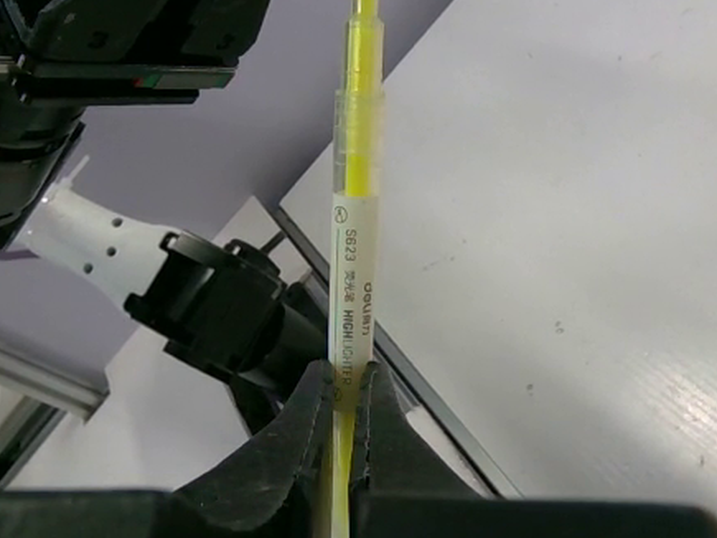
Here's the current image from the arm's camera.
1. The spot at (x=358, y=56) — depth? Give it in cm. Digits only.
12.4
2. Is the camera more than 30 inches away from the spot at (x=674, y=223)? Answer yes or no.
no
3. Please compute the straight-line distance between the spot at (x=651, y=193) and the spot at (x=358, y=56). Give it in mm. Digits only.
320
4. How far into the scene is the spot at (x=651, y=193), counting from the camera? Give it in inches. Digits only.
15.3
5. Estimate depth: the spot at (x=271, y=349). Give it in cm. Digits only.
44.8
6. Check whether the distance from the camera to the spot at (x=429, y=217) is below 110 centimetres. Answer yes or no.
yes
